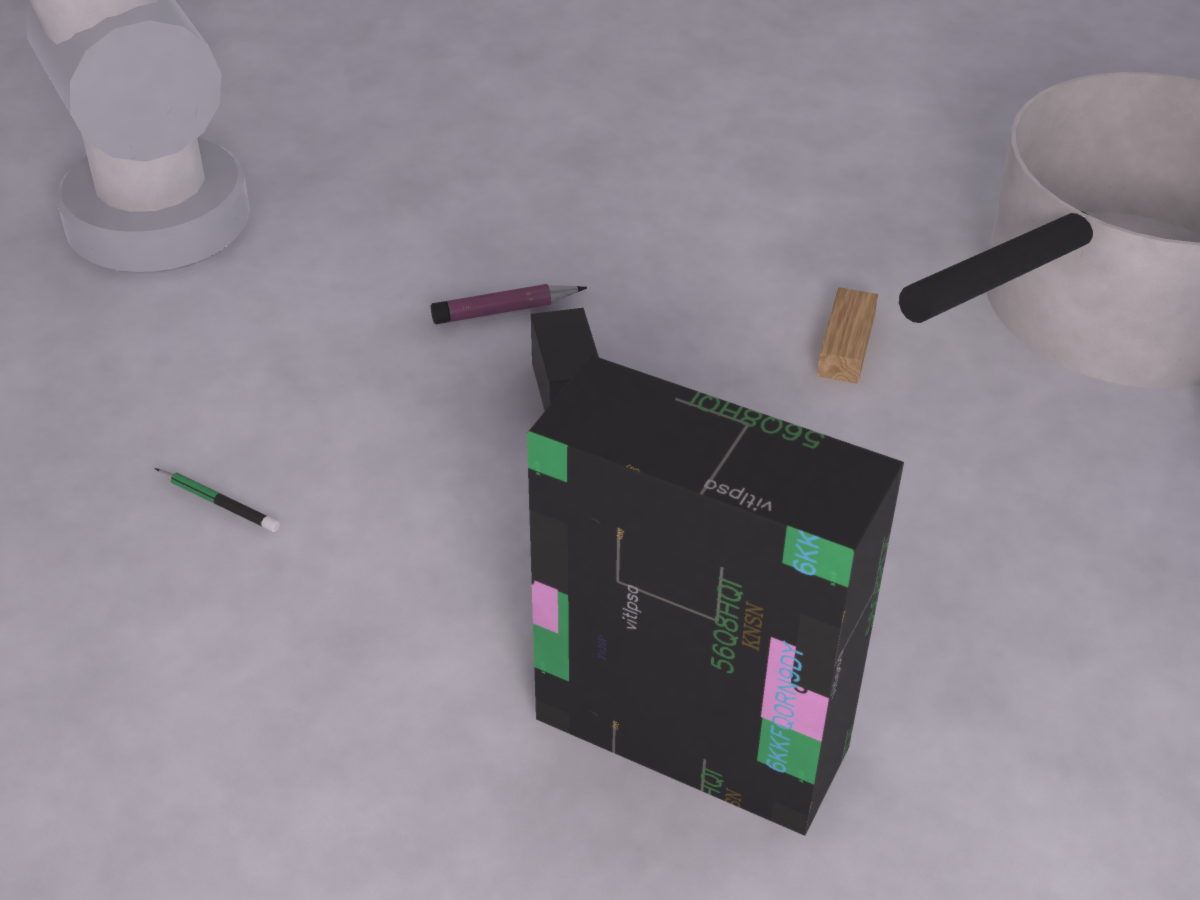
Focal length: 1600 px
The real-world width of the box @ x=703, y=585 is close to 16.5 cm.
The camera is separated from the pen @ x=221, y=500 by 93.8 cm.
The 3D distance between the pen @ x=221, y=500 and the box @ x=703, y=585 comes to 36.0 cm.
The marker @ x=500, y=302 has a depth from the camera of 106.8 cm.
